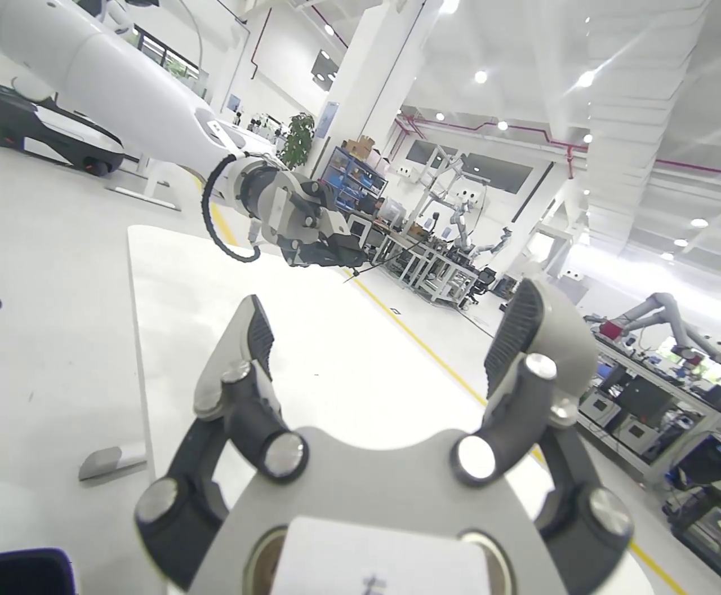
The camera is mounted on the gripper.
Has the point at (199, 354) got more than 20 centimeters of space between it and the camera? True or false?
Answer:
true
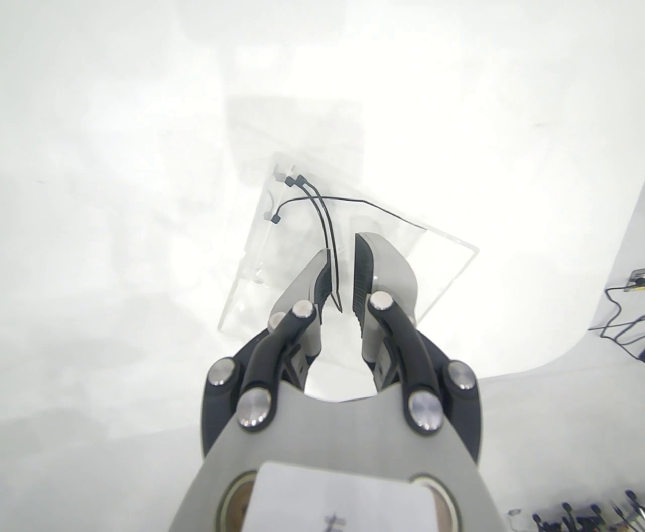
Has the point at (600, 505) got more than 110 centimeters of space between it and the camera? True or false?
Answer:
true
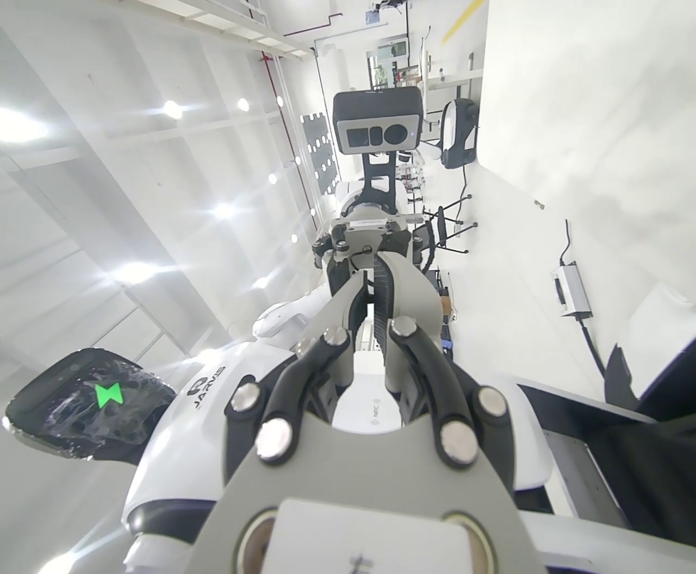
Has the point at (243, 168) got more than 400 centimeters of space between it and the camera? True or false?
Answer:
true
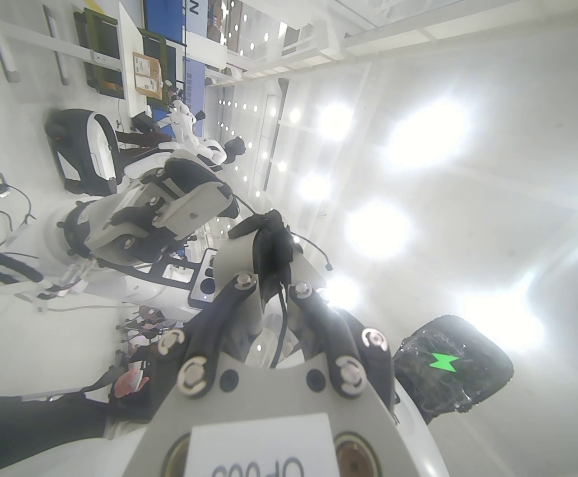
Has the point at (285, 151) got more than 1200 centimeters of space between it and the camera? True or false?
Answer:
false
